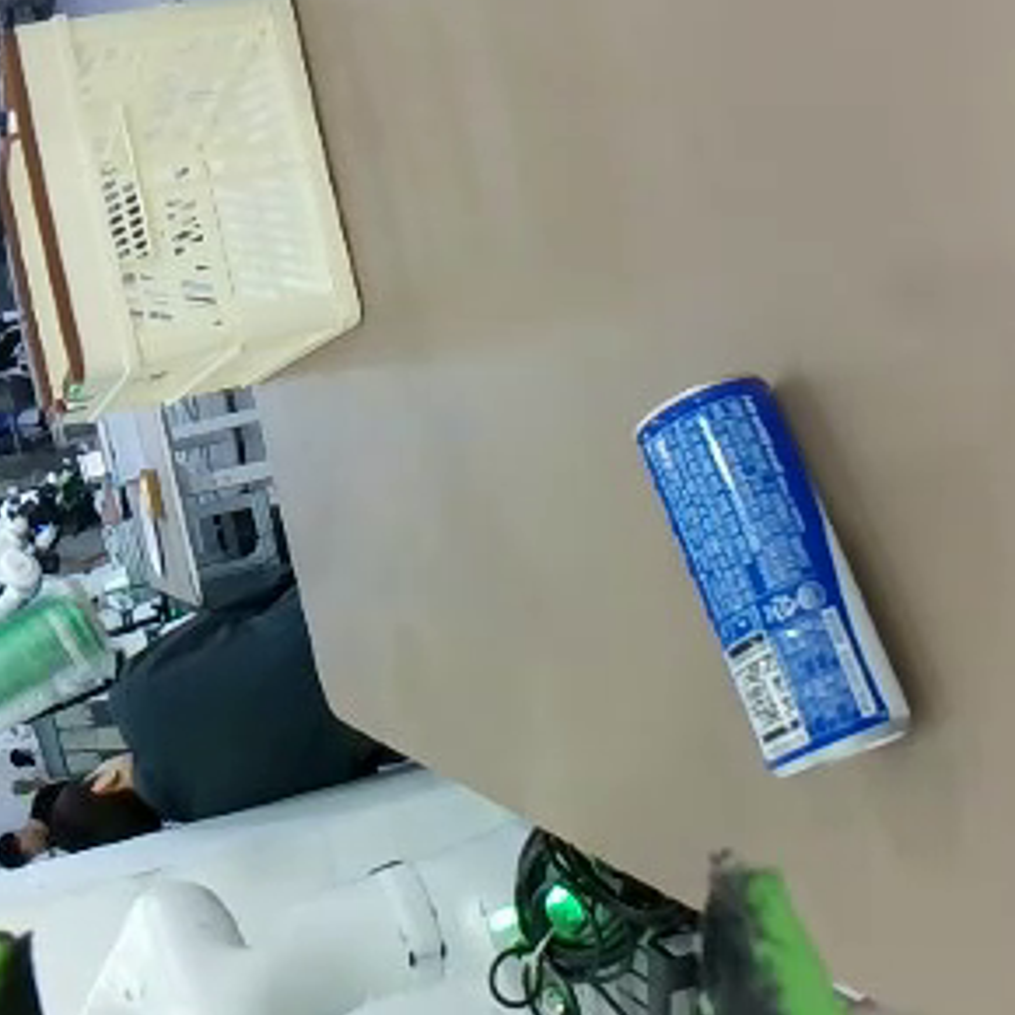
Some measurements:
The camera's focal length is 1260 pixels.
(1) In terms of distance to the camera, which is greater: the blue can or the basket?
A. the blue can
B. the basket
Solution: B
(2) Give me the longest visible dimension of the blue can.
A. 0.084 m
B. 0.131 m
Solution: B
